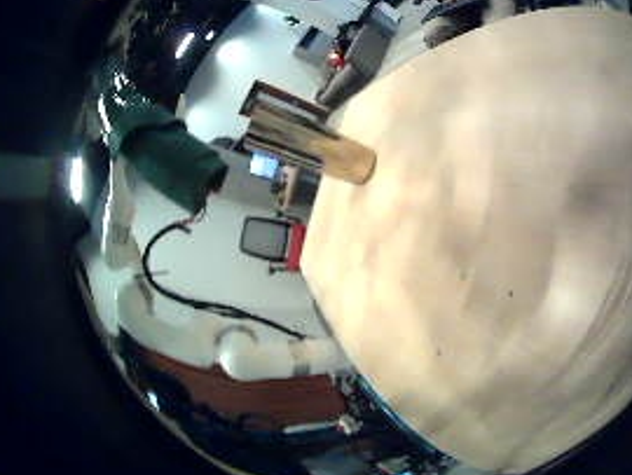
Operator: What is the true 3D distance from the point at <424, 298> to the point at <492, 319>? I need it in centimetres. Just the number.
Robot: 9.6
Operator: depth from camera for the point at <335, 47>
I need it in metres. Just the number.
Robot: 1.760
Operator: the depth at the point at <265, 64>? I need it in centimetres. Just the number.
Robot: 260.5
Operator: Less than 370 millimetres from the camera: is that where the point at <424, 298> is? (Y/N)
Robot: Y
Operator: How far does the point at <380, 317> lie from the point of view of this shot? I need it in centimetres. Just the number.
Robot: 29.3
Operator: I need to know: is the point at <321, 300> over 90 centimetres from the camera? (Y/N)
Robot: N
